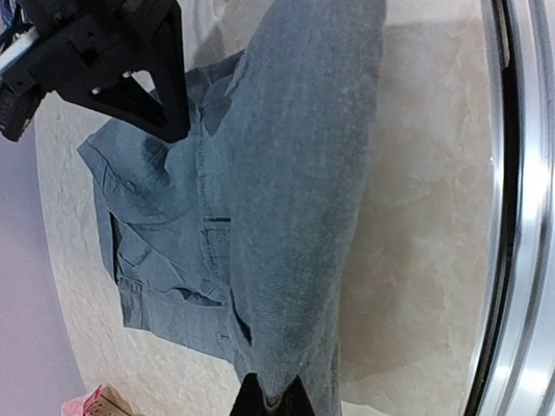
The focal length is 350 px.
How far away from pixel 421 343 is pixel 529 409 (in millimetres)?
94

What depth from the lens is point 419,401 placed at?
21.4cm

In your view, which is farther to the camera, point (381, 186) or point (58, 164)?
point (58, 164)

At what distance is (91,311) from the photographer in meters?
0.506

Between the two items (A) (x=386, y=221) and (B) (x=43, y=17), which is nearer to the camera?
(B) (x=43, y=17)

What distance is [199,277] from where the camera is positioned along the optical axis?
299mm

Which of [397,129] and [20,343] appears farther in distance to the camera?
[20,343]

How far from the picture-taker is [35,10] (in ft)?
0.382

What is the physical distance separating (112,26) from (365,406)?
29.2 centimetres

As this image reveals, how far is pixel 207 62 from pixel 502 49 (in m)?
0.221

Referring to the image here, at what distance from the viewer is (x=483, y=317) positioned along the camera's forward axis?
183 mm

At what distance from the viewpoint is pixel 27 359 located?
1.854 ft

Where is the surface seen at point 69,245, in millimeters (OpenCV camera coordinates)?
(-345, 64, 515)

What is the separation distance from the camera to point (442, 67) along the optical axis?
0.175m

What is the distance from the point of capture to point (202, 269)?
0.291 meters

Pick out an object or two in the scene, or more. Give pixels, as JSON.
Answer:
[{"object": "cloth", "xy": [284, 171]}]

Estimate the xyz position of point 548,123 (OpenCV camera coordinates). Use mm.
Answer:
(144, -44, 146)

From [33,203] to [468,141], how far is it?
716mm
